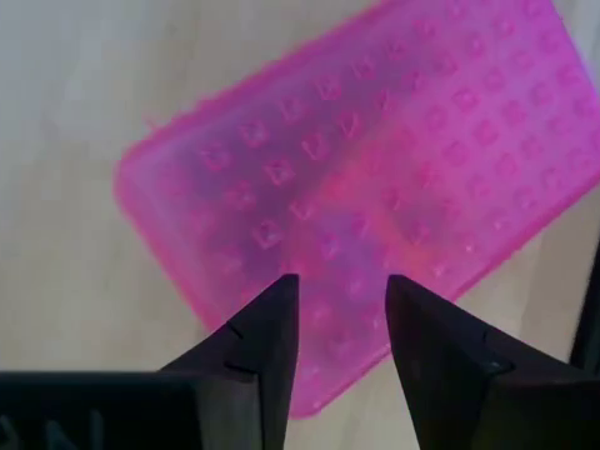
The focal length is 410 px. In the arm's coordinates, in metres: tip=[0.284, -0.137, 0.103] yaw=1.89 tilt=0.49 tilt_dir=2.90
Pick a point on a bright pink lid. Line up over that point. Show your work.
Bright pink lid: at (391, 156)
Going straight down, the gripper lands at: (300, 288)
Error right in the picture ≈ 0.037 m
Error up in the picture ≈ 0.051 m
Picture right, in the arm's axes = (cos(yaw), sin(yaw)) = (cos(1.89), sin(1.89)) = (-0.314, 0.949)
Picture up, in the arm's axes = (-sin(yaw), cos(yaw)) = (-0.949, -0.314)
Move = error right · picture right + error up · picture up = 0.037 · (-0.314, 0.949) + 0.051 · (-0.949, -0.314) = (-0.060, 0.019) m
Goal = tip + move = (0.284, -0.137) + (-0.060, 0.019) = (0.224, -0.118) m
Distance to move = √((-0.060)² + 0.019²) = 0.063 m
Lined up before the move (within 0.02 m)? 0.063 ≥ 0.02, so no
